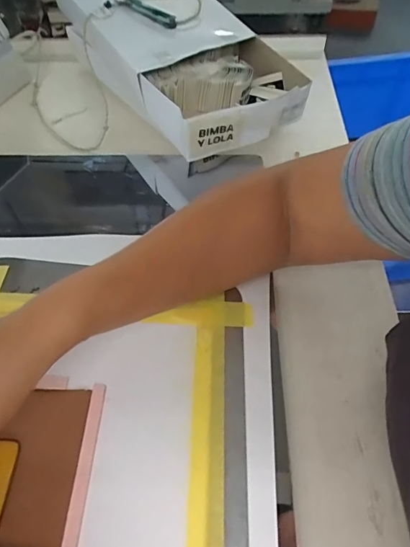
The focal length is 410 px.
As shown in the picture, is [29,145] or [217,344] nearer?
[217,344]

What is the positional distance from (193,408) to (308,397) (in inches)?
3.72

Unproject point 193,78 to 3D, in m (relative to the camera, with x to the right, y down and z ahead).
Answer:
(-0.013, -0.218, 0.450)

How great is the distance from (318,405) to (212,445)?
93 millimetres

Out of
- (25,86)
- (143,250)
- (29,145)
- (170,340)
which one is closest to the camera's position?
(143,250)

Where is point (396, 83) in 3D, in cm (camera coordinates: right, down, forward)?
(36.9, -36.5, 78.5)

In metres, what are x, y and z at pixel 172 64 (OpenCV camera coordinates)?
(-0.037, -0.240, 0.461)

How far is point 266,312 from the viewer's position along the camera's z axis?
0.372m

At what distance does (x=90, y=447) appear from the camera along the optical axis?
0.986ft

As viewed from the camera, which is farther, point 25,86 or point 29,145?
point 25,86

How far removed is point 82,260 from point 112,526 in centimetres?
22.8

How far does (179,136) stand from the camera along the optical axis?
429 millimetres

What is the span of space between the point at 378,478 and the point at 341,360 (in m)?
0.092

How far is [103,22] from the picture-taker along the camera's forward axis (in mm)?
493

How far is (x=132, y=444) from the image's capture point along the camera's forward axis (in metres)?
0.302

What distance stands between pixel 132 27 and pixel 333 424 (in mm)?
490

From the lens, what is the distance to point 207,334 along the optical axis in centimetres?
35.1

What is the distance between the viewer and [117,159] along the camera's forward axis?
0.485 meters

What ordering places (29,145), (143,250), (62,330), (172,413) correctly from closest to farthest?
(62,330), (143,250), (172,413), (29,145)

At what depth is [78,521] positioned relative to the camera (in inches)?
10.75

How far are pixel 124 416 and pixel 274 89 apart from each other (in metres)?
0.390

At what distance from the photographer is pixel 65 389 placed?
1.076 ft
